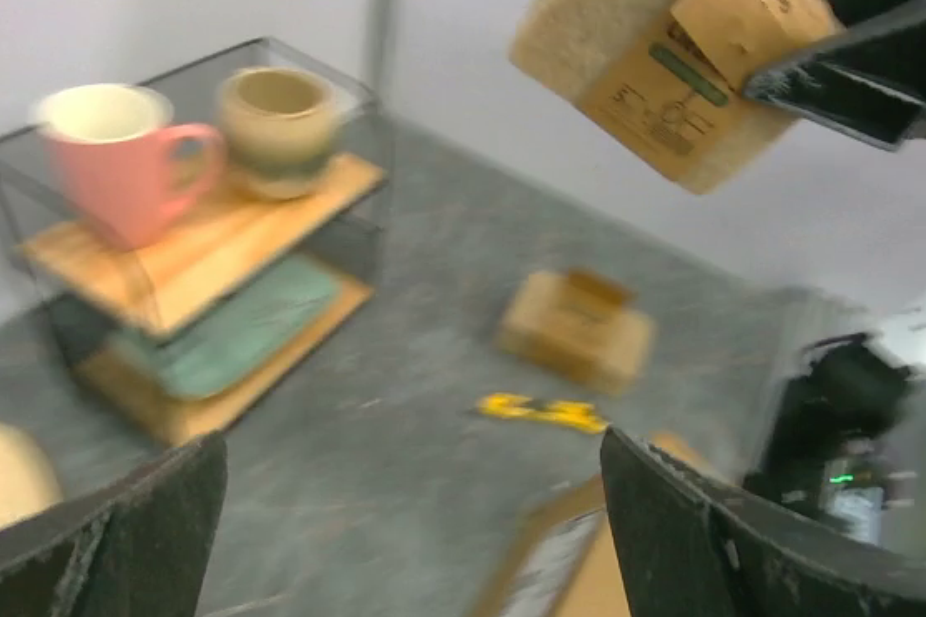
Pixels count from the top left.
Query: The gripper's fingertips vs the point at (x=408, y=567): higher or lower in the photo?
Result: The gripper's fingertips are higher in the photo.
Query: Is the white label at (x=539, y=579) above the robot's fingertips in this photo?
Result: No.
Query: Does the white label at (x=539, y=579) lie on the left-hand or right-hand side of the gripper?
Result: With the gripper as reference, the white label at (x=539, y=579) sits to the right.
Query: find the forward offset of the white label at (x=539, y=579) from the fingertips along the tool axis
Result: The forward distance from the fingertips along the gripper's axis to the white label at (x=539, y=579) is 0.083 m.
